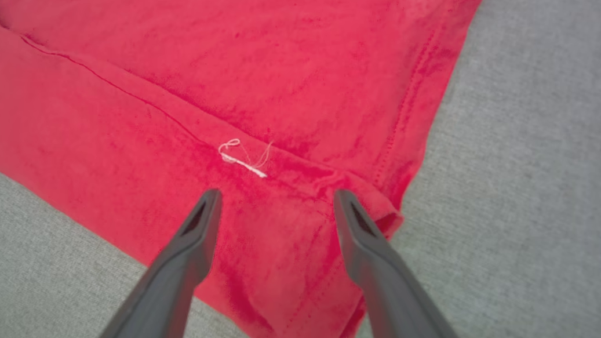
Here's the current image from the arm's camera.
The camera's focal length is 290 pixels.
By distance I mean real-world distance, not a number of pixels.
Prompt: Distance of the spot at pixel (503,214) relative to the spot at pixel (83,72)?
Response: 0.238 meters

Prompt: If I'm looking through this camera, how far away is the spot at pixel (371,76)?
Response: 0.149 meters

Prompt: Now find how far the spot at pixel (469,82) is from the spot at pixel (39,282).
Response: 0.251 meters

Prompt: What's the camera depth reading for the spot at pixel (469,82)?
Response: 0.151 meters

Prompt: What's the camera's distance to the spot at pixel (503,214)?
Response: 0.134 meters

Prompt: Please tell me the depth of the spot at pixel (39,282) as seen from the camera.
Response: 0.136 meters

